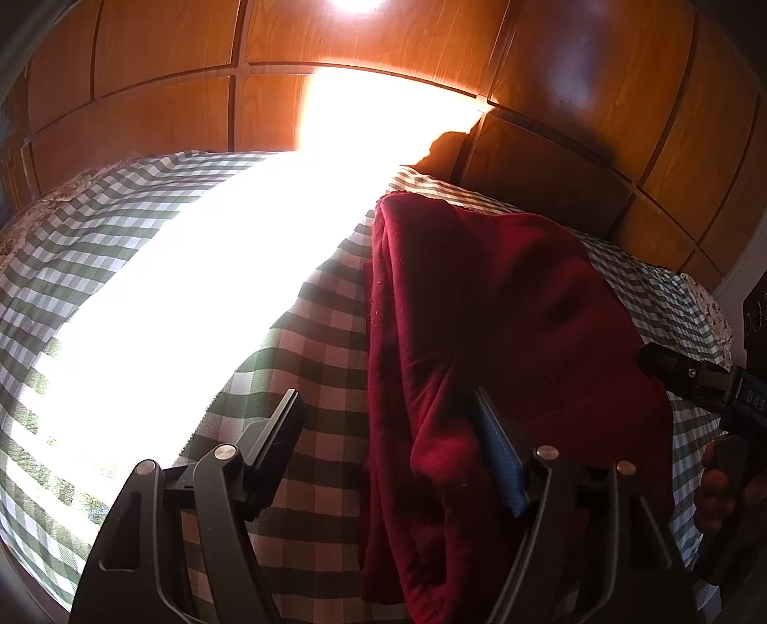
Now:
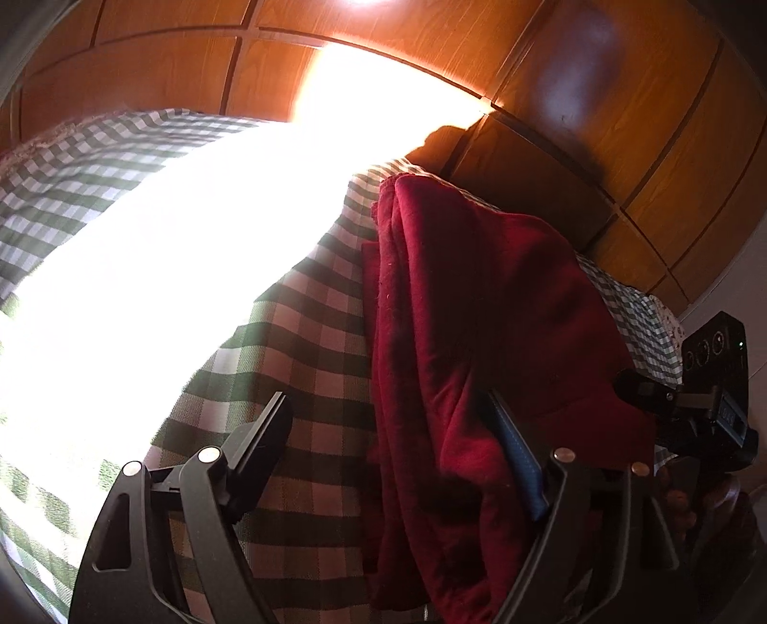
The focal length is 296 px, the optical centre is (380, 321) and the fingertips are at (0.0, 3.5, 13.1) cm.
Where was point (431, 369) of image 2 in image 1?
[412, 375]
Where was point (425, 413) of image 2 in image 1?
[408, 417]
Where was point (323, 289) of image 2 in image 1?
[327, 312]
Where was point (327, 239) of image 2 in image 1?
[329, 264]
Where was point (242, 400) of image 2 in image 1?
[256, 416]
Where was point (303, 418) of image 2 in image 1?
[309, 429]
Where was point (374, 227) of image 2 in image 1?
[372, 247]
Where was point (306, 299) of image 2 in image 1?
[309, 323]
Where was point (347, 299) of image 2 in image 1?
[351, 318]
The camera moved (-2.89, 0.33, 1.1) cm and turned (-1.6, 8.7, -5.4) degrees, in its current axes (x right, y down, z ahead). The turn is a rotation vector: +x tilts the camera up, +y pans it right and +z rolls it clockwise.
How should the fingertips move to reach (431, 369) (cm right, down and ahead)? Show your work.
Match in image 1: (412, 375)
Lens distortion: small
With the camera's turn undone = (412, 375) rotated by (1.6, -8.7, 5.4) degrees = (362, 367)
Shift in x = 362 - 431 = -69 px
Pixels from centre = 362 - 380 = -18 px
Depth = (focal length * move right - pixels from centre * move ahead) / shift = (296 * (-2.89) - (-18) * 1.1) / (-69) = (-855.44 - (-19.8)) / (-69) = -835.64 / (-69) = 12.1 cm
Right of the camera = (x - centre x) * depth / focal length = (431 - 380) * 12.1 / 296 = 2.1 cm
Down from the camera = (y - centre y) * depth / focal length = (369 - 321) * 12.1 / 296 = 2.0 cm
From the fingertips = (right, down, depth) - fingertips = (2.1, 2.0, 12.1) - (0.0, 3.5, 13.1) = (2.1, -1.5, -1.0) cm
Is that point where the fingertips would close? maybe
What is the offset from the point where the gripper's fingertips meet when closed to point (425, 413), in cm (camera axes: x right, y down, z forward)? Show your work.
Match in image 1: (408, 417)
Lens distortion: small
With the camera's turn undone = (408, 417) rotated by (1.6, -8.7, 5.4) degrees = (354, 408)
Shift in x = 354 - 425 = -71 px
Pixels from centre = 354 - 380 = -26 px
Depth = (focal length * move right - pixels from centre * move ahead) / shift = (296 * (-2.89) - (-26) * 1.1) / (-71) = (-855.44 - (-28.6)) / (-71) = -826.84 / (-71) = 11.6 cm
Right of the camera: about 1.9 cm
Down from the camera: about 3.8 cm
From the fingertips = (right, down, depth) - fingertips = (1.9, 3.8, 11.6) - (0.0, 3.5, 13.1) = (1.9, 0.3, -1.5) cm
Is that point where the fingertips would close? yes
